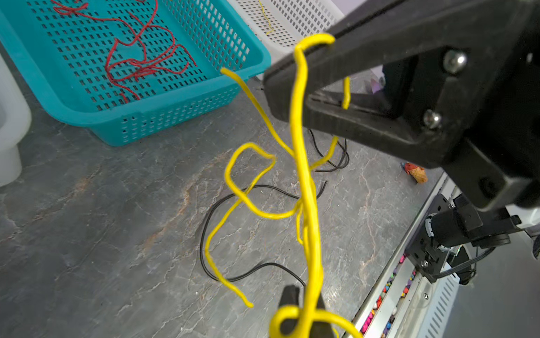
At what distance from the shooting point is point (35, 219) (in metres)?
0.279

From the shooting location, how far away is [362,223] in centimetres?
40.6

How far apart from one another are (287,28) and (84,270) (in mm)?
574

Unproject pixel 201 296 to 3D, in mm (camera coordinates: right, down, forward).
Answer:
(-78, 139, 290)

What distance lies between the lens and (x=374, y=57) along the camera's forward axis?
7.3cm

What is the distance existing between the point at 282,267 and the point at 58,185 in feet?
0.924

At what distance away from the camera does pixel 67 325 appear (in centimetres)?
25.1

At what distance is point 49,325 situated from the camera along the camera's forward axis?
0.811 feet

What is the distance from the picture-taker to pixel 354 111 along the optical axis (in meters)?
0.095

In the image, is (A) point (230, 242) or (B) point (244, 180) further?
(B) point (244, 180)

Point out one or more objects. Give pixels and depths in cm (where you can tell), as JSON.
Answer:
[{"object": "yellow cable", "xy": [305, 176]}, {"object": "grey tabletop", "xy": [82, 249], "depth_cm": 27.9}]

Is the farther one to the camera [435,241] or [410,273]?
[435,241]

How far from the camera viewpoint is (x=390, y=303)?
1.187 feet

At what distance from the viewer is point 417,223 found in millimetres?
451

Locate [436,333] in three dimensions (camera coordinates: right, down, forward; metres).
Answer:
(0.272, 0.250, 0.361)

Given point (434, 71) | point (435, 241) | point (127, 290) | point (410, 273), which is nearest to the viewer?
point (434, 71)

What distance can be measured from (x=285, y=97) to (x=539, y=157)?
84mm

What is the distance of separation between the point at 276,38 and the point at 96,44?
33.8 cm
